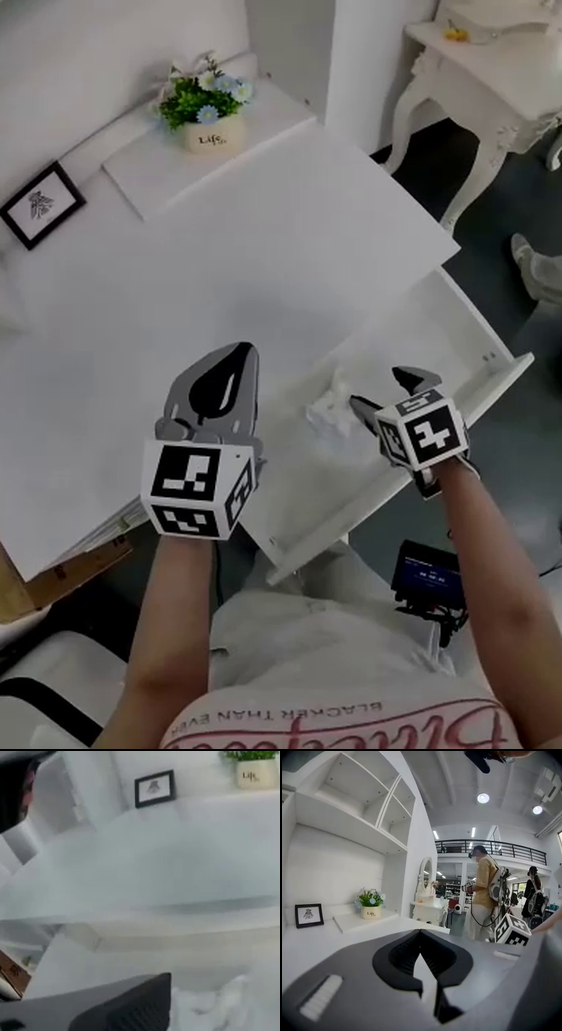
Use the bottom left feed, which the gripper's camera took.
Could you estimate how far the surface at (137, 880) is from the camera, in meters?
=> 0.250 m
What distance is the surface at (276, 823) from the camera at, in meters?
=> 0.231 m
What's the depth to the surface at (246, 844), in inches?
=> 8.4 in
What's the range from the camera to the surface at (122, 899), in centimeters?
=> 23.0 cm
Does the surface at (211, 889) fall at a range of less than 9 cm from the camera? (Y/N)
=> N
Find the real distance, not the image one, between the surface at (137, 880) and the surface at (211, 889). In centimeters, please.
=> 10.4 cm
